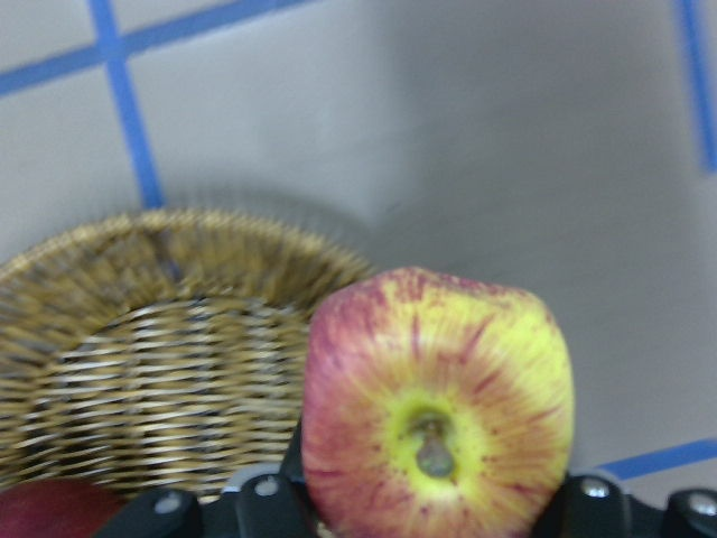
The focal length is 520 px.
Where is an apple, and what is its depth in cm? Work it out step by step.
Pixel: (437, 419)
Endpoints: (304, 402), (573, 402)
Span in pixels = 573 - 304 = 269 px
Actual span ≈ 5.7 cm
Distance from the camera = focal length * actual span / span in pixels = 520 * 5.7 / 269 = 11.0 cm
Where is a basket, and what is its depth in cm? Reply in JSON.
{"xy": [152, 327], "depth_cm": 24.5}
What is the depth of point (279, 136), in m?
0.239
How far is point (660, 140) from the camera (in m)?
0.235
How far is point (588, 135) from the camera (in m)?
0.235
